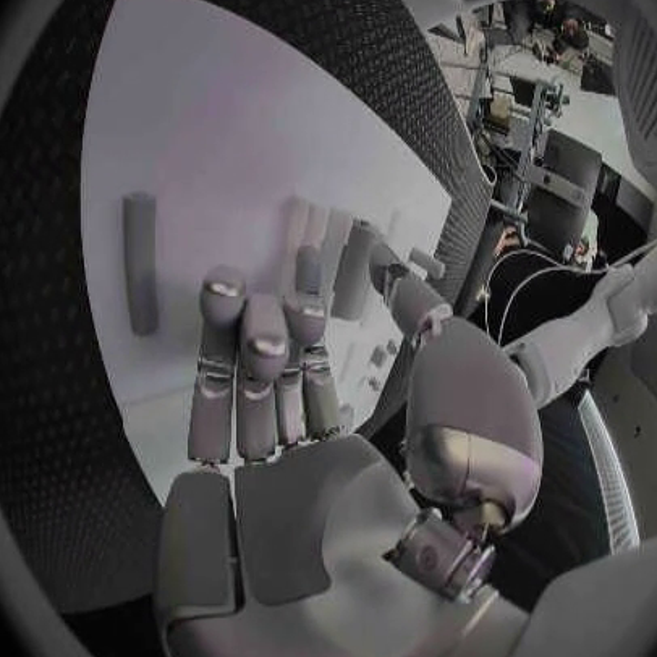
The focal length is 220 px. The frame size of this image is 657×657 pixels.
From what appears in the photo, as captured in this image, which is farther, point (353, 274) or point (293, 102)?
point (353, 274)

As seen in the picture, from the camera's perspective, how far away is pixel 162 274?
0.093 meters

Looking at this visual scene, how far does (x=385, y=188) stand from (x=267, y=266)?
119mm

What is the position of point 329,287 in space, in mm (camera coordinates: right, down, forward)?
(1, -27, 178)

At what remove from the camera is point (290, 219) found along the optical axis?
5.12 inches

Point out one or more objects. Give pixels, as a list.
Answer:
- dark bar (141, 240)

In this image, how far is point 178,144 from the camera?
0.234 feet

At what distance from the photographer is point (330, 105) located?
0.107m

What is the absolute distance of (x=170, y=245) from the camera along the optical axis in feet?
0.294

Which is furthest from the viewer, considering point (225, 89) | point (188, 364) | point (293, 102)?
point (188, 364)

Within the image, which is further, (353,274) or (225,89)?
(353,274)

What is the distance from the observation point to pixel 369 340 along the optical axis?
27.7 centimetres

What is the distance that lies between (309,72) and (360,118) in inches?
1.92

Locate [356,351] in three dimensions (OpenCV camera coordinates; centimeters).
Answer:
(3.4, 2.3, 26.3)

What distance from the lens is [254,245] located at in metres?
0.122

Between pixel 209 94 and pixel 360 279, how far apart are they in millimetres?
130

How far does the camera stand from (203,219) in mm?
95

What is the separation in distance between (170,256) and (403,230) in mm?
211
